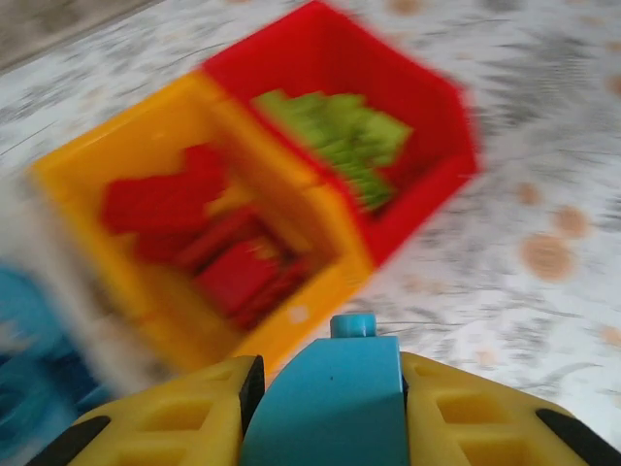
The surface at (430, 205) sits 0.26m from the camera.
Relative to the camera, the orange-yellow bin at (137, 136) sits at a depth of 0.25m.
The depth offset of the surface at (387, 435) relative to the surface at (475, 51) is -0.31m.
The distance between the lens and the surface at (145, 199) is 0.25m.
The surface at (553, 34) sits 0.39m from the camera.
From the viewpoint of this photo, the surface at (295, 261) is 0.25m away.
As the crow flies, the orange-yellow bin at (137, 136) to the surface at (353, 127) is 0.16m.
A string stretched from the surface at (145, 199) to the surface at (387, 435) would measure 0.23m.
